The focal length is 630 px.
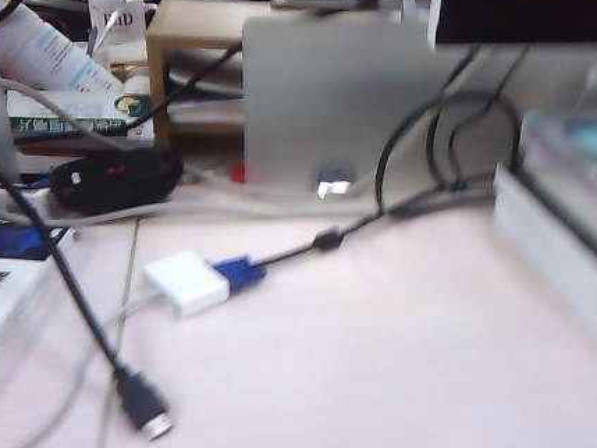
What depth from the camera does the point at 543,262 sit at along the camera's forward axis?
0.496 meters

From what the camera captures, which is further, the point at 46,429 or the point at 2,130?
the point at 2,130

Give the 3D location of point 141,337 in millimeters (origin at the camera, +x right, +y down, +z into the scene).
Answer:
(-103, 75, 418)

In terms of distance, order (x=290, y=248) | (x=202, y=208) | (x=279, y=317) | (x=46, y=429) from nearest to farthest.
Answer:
(x=46, y=429), (x=279, y=317), (x=290, y=248), (x=202, y=208)

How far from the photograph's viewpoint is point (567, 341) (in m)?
0.426

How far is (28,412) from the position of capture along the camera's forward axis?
35.5 centimetres

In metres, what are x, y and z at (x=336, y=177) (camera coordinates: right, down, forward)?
(0.037, -0.045, 0.615)

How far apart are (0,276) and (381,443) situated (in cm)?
28.0

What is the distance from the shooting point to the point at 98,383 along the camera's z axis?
37.8cm

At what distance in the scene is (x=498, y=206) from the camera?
0.572m

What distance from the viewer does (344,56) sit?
0.564 metres

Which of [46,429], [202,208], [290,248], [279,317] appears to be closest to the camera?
[46,429]

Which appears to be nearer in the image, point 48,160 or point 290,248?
point 290,248

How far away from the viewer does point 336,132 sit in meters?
0.598

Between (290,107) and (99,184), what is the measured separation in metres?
0.181

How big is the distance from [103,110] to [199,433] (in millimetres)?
377

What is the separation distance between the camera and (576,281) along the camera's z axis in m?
0.449

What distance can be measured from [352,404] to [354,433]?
23 millimetres

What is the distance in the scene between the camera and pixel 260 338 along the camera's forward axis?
42.0 centimetres

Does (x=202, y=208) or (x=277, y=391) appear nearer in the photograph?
(x=277, y=391)

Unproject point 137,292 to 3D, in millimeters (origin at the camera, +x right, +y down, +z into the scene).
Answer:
(-117, 50, 462)

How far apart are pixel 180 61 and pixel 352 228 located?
0.240 metres

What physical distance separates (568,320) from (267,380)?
225 mm
